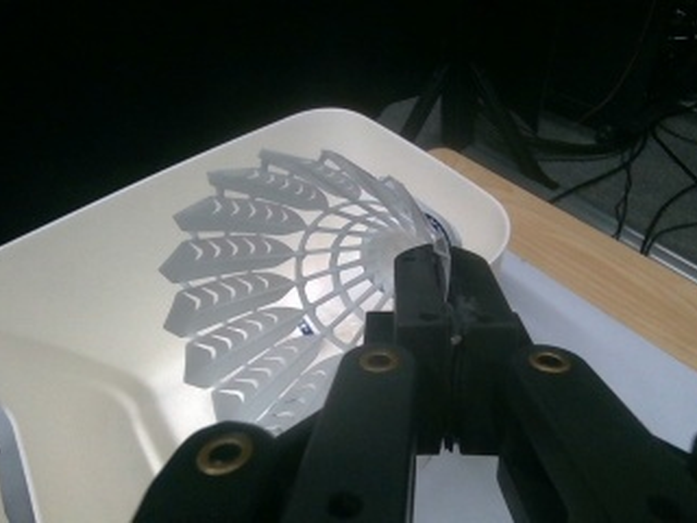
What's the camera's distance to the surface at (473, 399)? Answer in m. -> Roughly 0.078 m from the viewpoint.
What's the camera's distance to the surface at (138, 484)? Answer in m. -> Roughly 0.315 m from the viewpoint.
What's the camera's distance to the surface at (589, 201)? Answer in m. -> Roughly 1.344 m from the viewpoint.
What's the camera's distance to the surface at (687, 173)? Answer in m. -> Roughly 1.358 m from the viewpoint.
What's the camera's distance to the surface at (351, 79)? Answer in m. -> Roughly 1.462 m from the viewpoint.
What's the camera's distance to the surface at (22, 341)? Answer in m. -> Roughly 0.292 m from the viewpoint.
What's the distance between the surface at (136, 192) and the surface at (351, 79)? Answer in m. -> Roughly 1.287 m in a straight line.
